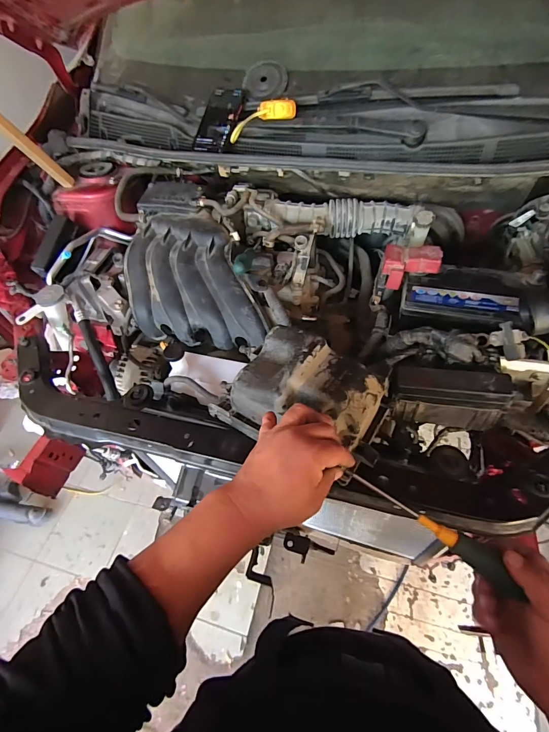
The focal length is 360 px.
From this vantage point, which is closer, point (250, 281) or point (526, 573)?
point (526, 573)

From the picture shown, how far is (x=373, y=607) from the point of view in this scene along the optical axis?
1.292 meters

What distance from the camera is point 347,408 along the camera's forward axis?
0.491 meters

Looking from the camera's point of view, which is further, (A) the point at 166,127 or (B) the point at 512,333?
(A) the point at 166,127

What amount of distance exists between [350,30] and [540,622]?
3.419 ft

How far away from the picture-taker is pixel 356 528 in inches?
31.79

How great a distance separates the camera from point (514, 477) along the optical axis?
1.575 ft

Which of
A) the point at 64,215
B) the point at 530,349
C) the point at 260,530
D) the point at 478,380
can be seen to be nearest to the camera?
the point at 260,530

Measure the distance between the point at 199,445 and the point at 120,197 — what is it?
620mm

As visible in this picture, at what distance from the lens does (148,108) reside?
0.864 meters

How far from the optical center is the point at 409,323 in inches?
26.34

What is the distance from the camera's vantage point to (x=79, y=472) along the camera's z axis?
1.590 meters

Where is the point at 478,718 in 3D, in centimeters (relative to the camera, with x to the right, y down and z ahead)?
(19.3, 33.3, 34.2)

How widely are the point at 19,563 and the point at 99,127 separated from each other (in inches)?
63.51

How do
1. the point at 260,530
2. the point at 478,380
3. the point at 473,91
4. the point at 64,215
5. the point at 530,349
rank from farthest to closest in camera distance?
the point at 64,215 → the point at 473,91 → the point at 530,349 → the point at 478,380 → the point at 260,530

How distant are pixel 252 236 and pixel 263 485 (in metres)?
0.634

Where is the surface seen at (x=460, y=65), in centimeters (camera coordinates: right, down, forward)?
(37.3, -60.0, 72.3)

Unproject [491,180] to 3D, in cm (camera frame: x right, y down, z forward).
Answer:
(43.2, -36.9, 72.1)

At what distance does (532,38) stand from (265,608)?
67.20 inches

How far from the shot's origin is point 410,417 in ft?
2.054

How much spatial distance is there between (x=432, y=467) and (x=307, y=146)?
2.128ft

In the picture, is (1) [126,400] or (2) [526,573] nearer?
(2) [526,573]

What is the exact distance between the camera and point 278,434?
39.7 centimetres
